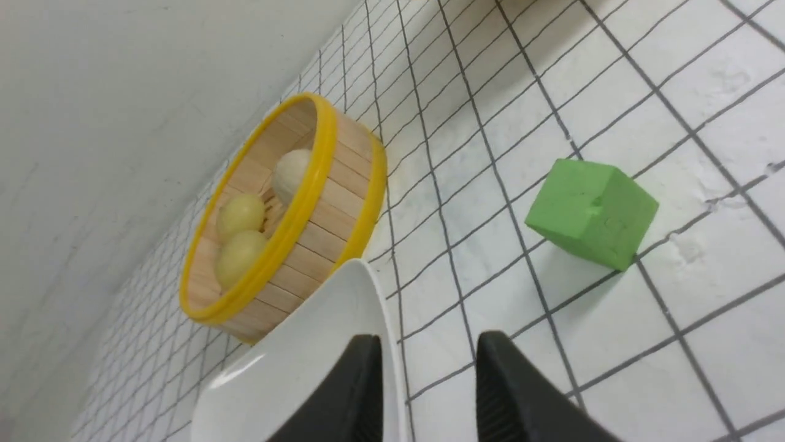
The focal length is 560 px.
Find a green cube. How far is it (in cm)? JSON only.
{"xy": [592, 210], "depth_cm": 22.8}
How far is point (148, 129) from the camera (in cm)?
87.9
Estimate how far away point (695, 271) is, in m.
0.220
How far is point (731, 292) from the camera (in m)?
0.205
